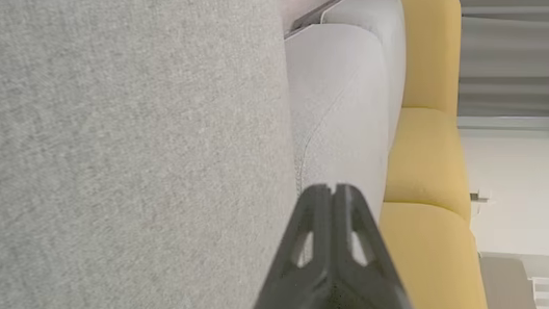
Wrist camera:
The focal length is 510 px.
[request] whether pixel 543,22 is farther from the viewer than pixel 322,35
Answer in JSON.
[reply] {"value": true}
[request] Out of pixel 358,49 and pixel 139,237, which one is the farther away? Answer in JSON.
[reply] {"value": "pixel 358,49"}
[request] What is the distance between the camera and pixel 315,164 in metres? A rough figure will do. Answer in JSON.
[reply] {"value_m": 0.7}
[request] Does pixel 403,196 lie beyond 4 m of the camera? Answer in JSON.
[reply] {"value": false}
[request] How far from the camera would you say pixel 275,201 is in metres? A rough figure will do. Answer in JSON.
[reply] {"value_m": 0.4}
